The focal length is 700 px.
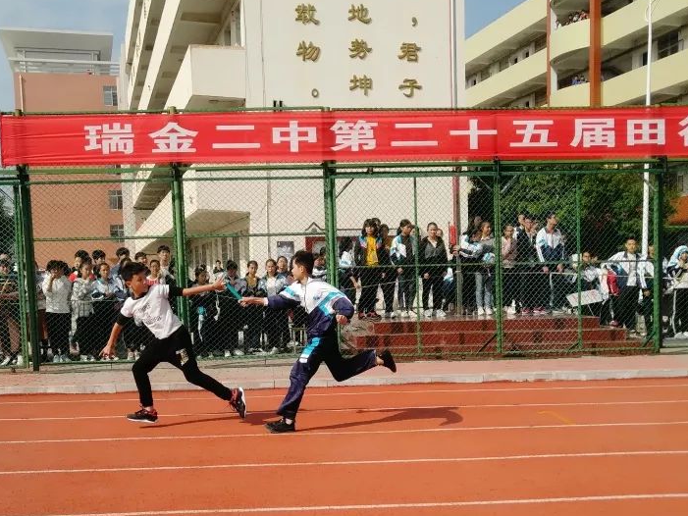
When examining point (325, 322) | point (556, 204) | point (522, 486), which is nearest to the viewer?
point (522, 486)

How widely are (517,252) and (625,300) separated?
2.06 m

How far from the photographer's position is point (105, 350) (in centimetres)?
744

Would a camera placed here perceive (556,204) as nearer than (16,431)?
No

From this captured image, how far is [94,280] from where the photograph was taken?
37.2ft

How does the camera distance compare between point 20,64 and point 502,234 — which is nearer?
point 502,234

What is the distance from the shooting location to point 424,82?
23.5 metres

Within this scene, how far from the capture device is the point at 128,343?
1144cm

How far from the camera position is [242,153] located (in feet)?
35.6

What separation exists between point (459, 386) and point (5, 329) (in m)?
7.13

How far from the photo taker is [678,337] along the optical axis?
1259 centimetres

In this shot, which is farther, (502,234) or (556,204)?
(556,204)

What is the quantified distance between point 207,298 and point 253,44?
12132 mm

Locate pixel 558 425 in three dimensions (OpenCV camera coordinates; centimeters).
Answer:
(226, 176, 749)

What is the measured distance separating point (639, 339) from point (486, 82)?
1377 inches

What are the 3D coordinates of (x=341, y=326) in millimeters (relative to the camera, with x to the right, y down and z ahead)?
(-52, 1111, 11447)

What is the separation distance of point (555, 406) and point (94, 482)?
530 cm

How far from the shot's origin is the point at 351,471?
593cm

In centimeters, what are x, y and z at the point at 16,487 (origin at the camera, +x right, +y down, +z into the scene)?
(-268, 187, 565)

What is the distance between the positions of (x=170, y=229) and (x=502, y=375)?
12.6 metres

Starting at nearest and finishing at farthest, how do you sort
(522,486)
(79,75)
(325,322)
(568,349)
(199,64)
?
(522,486)
(325,322)
(568,349)
(199,64)
(79,75)

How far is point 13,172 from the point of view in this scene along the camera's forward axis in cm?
1060

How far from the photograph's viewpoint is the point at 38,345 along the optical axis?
10858mm
